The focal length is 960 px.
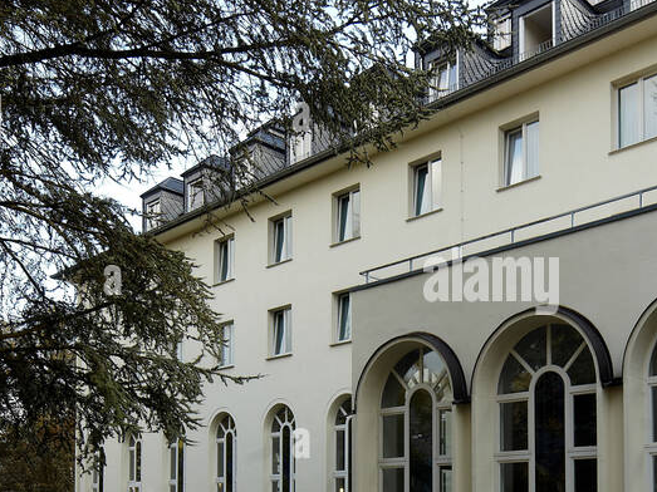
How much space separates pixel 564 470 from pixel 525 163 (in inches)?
311

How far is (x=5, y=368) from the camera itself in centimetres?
1214

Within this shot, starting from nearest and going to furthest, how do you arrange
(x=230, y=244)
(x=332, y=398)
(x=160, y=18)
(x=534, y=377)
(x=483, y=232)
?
(x=160, y=18), (x=534, y=377), (x=483, y=232), (x=332, y=398), (x=230, y=244)

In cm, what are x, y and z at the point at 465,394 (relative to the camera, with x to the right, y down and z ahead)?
(218, 238, 1519)

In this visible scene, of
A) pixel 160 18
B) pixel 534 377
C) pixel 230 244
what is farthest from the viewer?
pixel 230 244

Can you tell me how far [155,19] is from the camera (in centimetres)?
1023

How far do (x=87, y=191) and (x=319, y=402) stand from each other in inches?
544

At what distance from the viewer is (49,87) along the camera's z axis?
1169 centimetres

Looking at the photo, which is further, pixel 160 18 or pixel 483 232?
pixel 483 232

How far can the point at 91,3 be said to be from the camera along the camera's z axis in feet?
32.4

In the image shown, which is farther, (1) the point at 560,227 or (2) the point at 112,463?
(2) the point at 112,463

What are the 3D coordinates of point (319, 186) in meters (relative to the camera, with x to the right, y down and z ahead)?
(-0.16, -1.54, 26.15)

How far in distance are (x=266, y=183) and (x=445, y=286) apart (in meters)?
9.09

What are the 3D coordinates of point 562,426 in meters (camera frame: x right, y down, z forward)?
(3.43, 2.65, 13.78)

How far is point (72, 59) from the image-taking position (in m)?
11.3

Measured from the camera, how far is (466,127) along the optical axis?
2124 cm

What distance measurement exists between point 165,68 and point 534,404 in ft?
23.9

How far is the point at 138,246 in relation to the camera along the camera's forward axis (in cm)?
1145

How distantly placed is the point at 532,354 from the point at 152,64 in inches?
280

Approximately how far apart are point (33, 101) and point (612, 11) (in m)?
12.0

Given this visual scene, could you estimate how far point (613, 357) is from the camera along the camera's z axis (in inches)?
506

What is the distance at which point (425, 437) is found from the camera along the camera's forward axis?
16.4 m
